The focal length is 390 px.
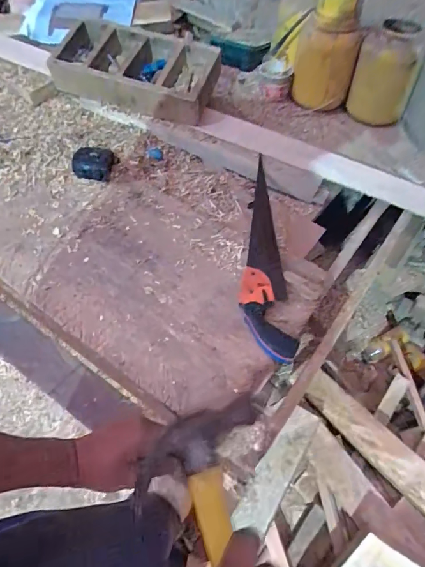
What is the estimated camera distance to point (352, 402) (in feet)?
3.011

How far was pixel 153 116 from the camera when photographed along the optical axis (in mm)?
910

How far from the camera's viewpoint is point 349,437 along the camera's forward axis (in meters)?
0.890

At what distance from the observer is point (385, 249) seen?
2.696ft

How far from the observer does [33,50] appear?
1032 millimetres

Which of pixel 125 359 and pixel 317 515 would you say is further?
pixel 317 515

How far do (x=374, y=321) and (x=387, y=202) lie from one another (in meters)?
0.460

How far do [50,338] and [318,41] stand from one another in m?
1.022

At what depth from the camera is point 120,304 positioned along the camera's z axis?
655mm

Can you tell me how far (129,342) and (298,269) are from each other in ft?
1.105

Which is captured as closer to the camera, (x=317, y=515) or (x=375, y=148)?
(x=317, y=515)

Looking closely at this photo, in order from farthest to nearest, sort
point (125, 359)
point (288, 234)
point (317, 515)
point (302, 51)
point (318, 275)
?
point (302, 51), point (317, 515), point (288, 234), point (318, 275), point (125, 359)

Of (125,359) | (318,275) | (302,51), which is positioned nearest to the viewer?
(125,359)

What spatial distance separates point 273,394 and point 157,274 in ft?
0.930

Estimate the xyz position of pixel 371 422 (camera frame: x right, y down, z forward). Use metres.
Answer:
(0.365, 0.319, 0.892)

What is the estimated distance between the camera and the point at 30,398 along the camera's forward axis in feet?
4.281

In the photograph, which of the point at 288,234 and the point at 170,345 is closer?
the point at 170,345

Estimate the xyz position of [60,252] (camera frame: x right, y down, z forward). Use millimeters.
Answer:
(-279, -57, 720)

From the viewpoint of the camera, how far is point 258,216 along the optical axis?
0.820m

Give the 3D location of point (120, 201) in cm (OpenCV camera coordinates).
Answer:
(-18.7, -16.8, 79.8)

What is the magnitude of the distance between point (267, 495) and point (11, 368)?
3.113ft

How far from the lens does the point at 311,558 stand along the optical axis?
2.970 feet

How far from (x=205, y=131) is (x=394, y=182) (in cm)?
45.2
